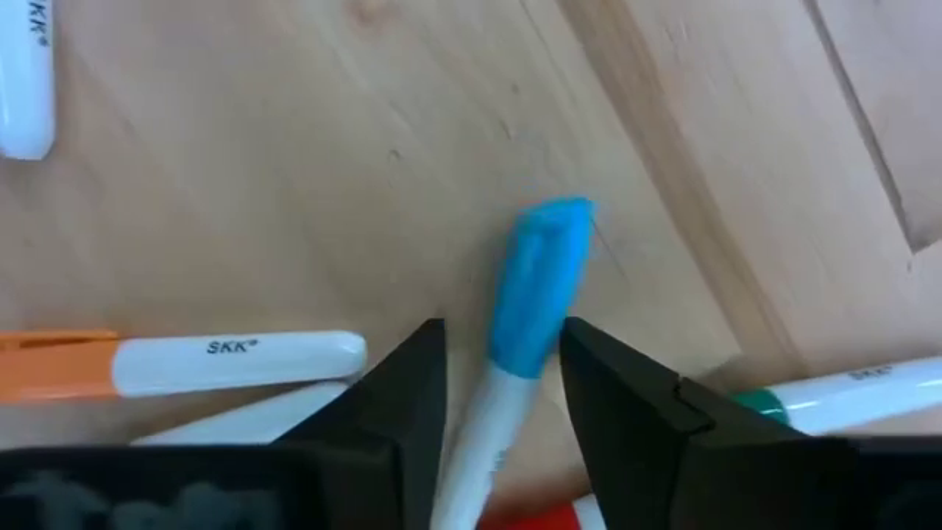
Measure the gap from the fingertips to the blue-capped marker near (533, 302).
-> 1.5 centimetres.
